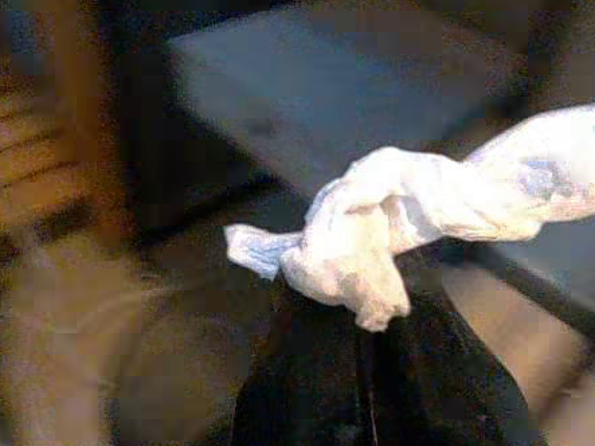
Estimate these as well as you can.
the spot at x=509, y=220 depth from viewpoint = 0.08 metres.
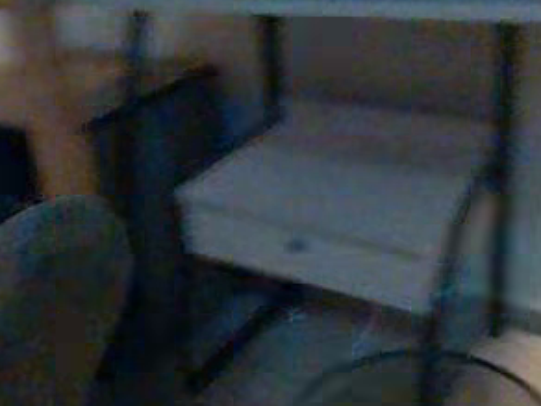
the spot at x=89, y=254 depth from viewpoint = 0.09 metres.
